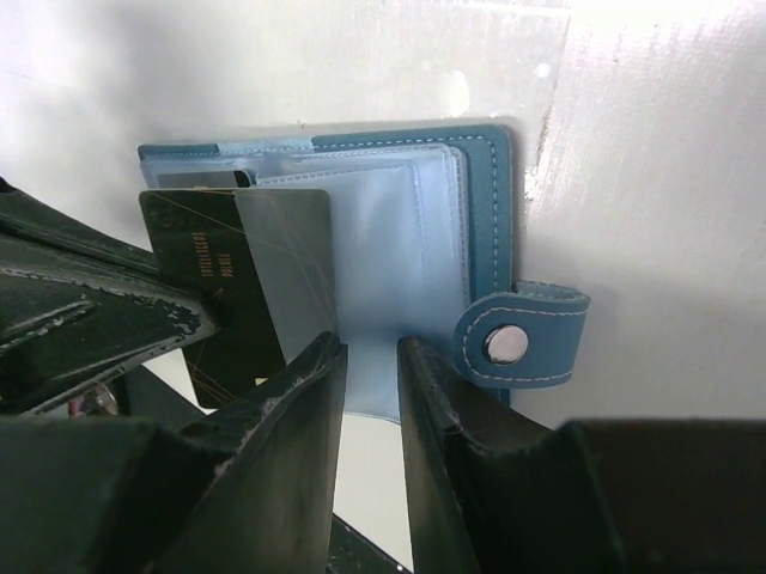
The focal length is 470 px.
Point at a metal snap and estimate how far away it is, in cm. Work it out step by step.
Position in the image: (521, 341)
Opposite edges: (486, 344), (527, 344)
Span in the image = 527 - 486 = 41 px
Physical span ≈ 1.0 cm
Distance from the camera = focal length * physical span / span in the image = 470 * 1.0 / 41 = 11.5 cm
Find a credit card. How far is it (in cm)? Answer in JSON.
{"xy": [205, 264], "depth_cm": 14.5}
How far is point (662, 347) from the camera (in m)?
0.111
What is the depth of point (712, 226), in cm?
9.6
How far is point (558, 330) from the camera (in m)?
0.116
